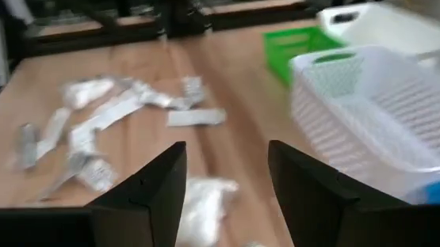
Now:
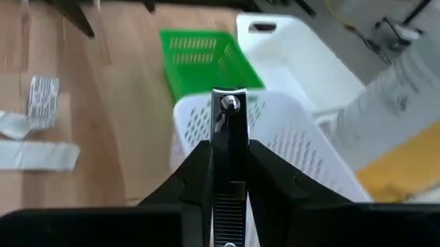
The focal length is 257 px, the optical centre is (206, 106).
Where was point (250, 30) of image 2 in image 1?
[336, 21]
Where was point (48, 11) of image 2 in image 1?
[179, 44]
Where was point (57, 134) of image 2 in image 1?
[207, 105]
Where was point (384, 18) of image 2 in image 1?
out of view
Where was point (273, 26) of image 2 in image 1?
[356, 14]
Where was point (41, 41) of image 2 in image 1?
[181, 60]
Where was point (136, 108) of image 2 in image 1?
[256, 87]
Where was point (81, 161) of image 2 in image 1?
[228, 117]
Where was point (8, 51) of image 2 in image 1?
[164, 68]
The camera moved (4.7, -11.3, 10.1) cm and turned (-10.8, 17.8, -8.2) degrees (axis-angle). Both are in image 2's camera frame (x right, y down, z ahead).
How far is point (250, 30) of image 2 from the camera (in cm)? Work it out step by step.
In image 1: (336, 21)
Lens distortion: small
With the camera's turn undone = (336, 21) rotated by (10.8, -17.8, 8.2) degrees = (266, -10)
Shift in y = -10 - 30 = -40 px
Pixels from centre = -10 - 106 = -116 px
Depth = (focal length * move down - pixels from centre * move ahead) / shift = (257 * (-11.3) - (-116) * 10.1) / (-40) = (-2904.1 - (-1171.6)) / (-40) = -1732.5 / (-40) = 43.3 cm
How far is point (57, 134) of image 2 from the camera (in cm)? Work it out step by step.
In image 1: (207, 105)
Lens distortion: small
With the camera's turn undone = (207, 105) rotated by (10.8, -17.8, 8.2) degrees = (128, 49)
Shift in y = 49 - 134 = -85 px
Pixels from centre = 49 - 106 = -57 px
Depth = (focal length * move down - pixels from centre * move ahead) / shift = (257 * (-11.3) - (-57) * 10.1) / (-85) = (-2904.1 - (-575.7)) / (-85) = -2328.4 / (-85) = 27.4 cm
